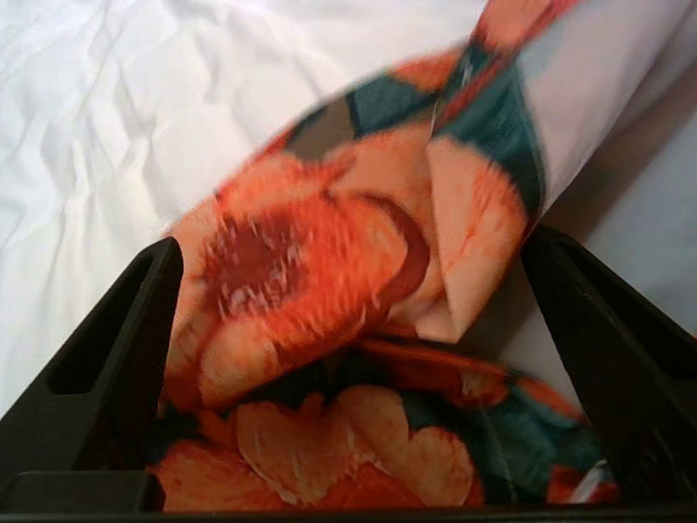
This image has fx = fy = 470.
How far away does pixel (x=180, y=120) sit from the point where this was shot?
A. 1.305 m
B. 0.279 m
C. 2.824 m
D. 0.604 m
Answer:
B
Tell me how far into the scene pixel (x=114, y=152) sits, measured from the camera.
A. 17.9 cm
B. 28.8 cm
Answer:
B
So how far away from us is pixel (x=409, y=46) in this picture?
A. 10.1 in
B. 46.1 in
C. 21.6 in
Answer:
A
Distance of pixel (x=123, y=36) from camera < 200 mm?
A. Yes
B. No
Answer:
B
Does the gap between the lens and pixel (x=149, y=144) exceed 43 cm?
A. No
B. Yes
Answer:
A
